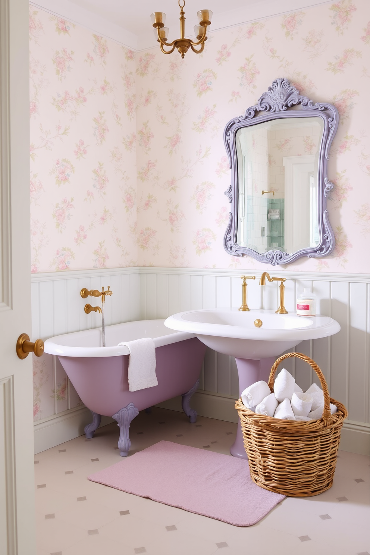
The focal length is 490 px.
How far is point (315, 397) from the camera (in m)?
2.41
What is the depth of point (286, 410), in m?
2.27
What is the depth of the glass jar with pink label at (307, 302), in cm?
279.9
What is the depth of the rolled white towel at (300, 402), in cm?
231.4
